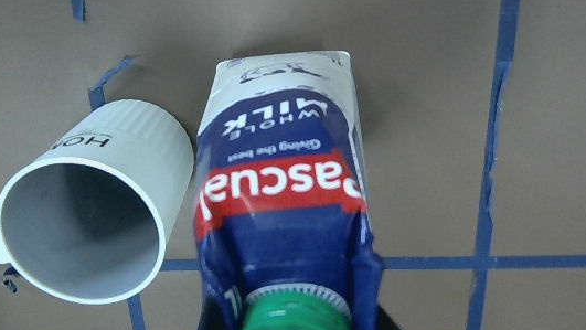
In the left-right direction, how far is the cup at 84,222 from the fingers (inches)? left 4.5 in
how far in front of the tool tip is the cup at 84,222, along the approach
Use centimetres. roughly 15.1 cm
